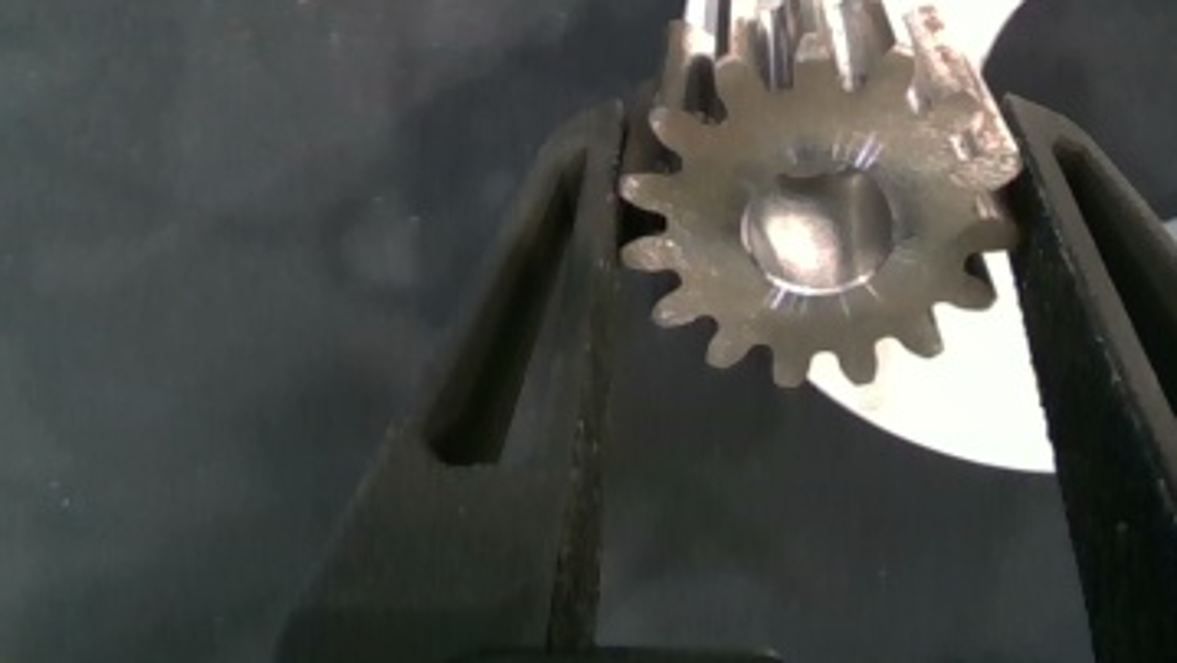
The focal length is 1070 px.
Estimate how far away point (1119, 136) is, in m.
0.167
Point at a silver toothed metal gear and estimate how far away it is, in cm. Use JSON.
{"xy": [831, 129], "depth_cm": 10.3}
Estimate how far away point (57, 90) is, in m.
0.169
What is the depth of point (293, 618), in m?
0.066
